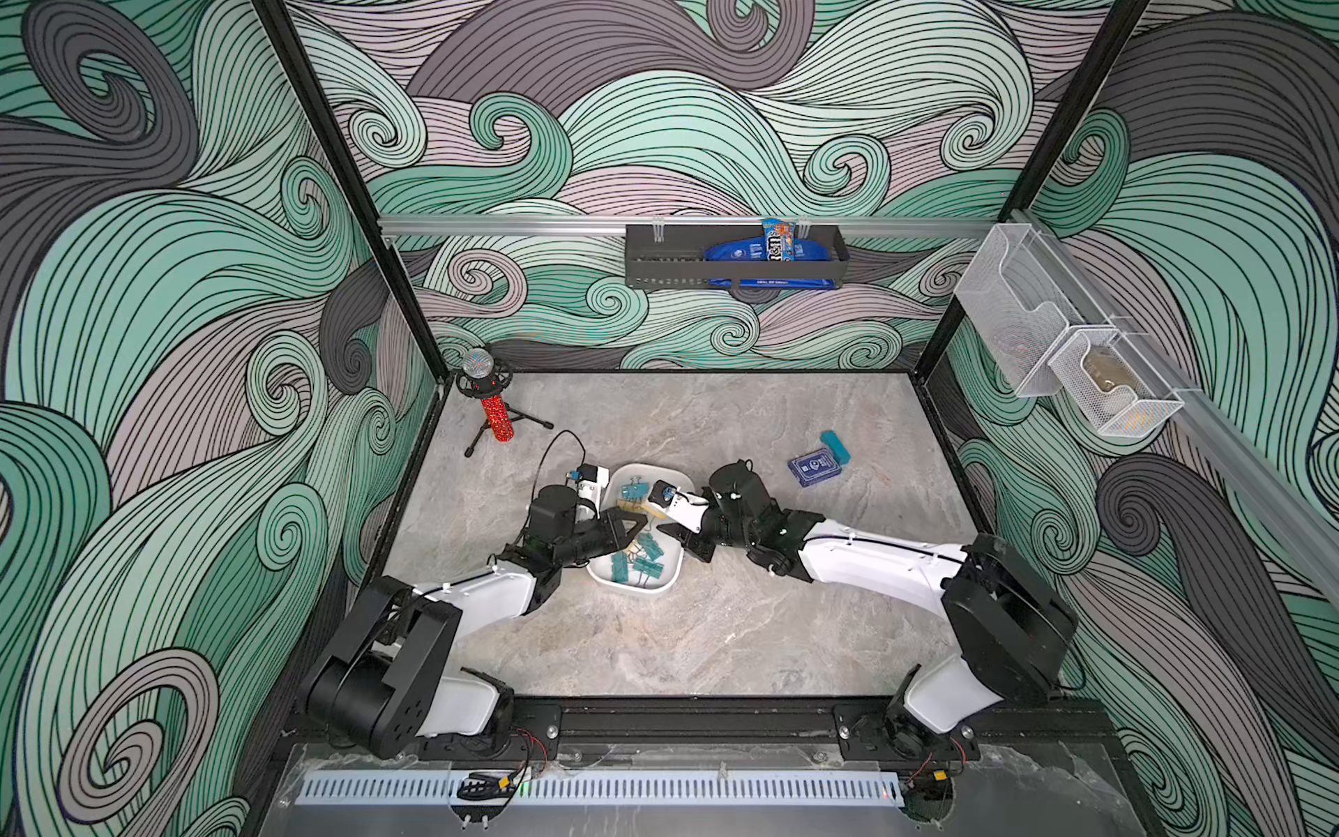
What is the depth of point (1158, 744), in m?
0.69
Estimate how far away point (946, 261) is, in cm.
105.0
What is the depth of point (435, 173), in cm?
91.9
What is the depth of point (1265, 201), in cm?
56.7
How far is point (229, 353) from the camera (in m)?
0.66
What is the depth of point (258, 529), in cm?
71.1
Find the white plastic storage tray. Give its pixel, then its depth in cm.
(653, 561), 92.0 cm
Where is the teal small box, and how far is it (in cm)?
(840, 453), 106.8 cm
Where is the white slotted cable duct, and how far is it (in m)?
(408, 789), 0.710 m
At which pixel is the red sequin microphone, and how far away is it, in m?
(482, 377), 0.877 m
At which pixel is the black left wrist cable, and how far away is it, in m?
(535, 485), 0.693 m
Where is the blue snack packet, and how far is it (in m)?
(779, 234), 0.921 m
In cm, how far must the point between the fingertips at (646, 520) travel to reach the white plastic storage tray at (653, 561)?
10.0
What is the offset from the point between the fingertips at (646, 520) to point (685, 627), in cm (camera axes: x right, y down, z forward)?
6.7, 17.6, -1.6
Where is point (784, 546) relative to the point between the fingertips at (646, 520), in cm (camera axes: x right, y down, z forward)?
17.7, -2.0, -24.2
